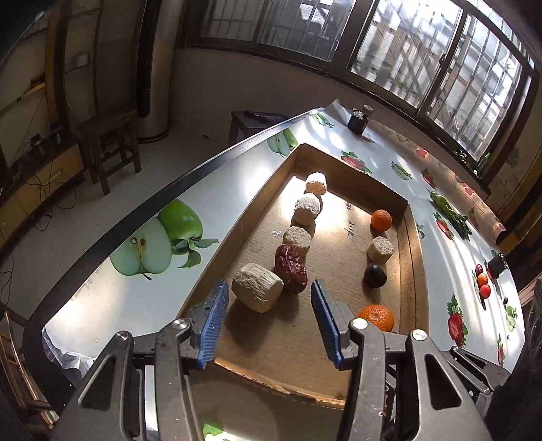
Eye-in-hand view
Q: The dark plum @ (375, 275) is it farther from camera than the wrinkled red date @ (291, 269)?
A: Yes.
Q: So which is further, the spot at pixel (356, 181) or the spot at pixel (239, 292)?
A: spot at pixel (356, 181)
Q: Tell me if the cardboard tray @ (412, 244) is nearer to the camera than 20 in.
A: Yes.
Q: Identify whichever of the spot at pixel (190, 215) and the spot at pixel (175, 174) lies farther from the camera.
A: spot at pixel (175, 174)
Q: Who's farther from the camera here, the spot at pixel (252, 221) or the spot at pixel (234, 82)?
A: spot at pixel (234, 82)
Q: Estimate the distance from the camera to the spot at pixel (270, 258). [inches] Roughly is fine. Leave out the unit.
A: 8
